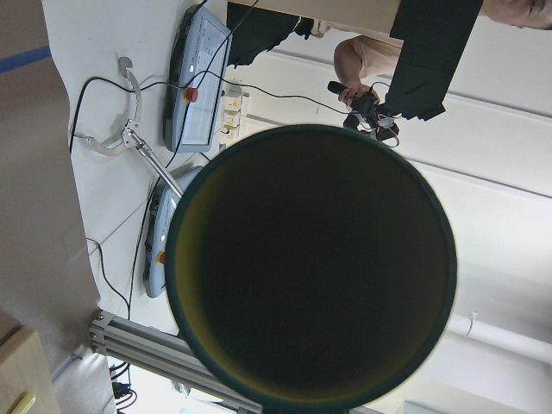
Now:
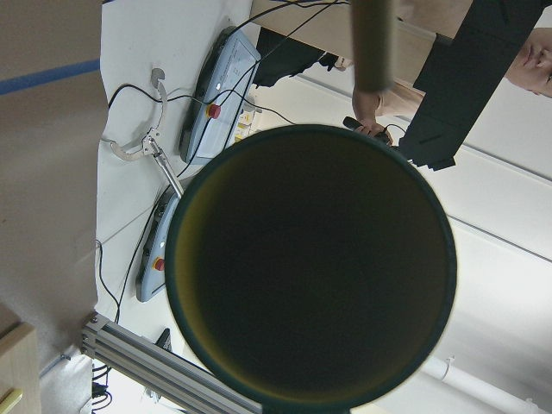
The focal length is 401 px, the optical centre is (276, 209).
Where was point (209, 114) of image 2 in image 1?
[187, 98]
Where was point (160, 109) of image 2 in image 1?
[135, 99]
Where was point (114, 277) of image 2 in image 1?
[119, 276]
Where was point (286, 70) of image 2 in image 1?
[262, 45]
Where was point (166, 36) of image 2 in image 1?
[127, 22]
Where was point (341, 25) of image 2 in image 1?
out of view
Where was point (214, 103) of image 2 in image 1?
[190, 86]
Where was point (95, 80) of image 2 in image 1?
[48, 69]
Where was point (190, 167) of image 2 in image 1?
[177, 156]
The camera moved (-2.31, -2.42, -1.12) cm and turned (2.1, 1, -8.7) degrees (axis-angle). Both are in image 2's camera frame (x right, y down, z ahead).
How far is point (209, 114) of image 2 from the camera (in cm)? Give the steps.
Match in image 1: (187, 98)
Lens distortion: small
Without the rotation = (187, 98) rotated by (-2.1, -1, 8.7) degrees = (197, 101)
Shift in y = 101 - 114 = -13 px
Pixels from centre = 101 - 209 = -108 px
Depth = (focal length * move down - pixels from centre * move ahead) / shift = (401 * (-2.42) - (-108) * (-1.12)) / (-13) = (-970.42 - 120.96) / (-13) = -1091.38 / (-13) = 84.0 cm
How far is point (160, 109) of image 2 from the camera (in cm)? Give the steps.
Match in image 1: (135, 99)
Lens distortion: small
Without the rotation = (135, 99) rotated by (-2.1, -1, 8.7) degrees = (146, 94)
Shift in y = 94 - 109 = -15 px
Pixels from centre = 94 - 209 = -115 px
Depth = (focal length * move down - pixels from centre * move ahead) / shift = (401 * (-2.42) - (-115) * (-1.12)) / (-15) = (-970.42 - 128.8) / (-15) = -1099.22 / (-15) = 73.3 cm
